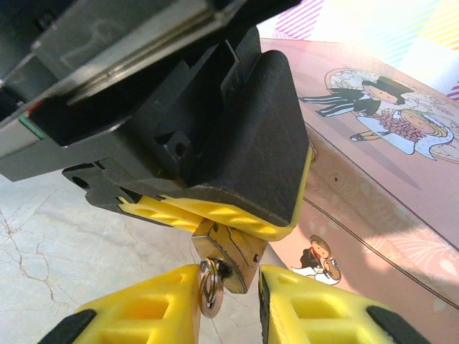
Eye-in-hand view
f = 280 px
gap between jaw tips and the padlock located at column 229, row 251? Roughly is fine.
1 cm
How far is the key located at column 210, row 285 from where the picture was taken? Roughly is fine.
9 cm
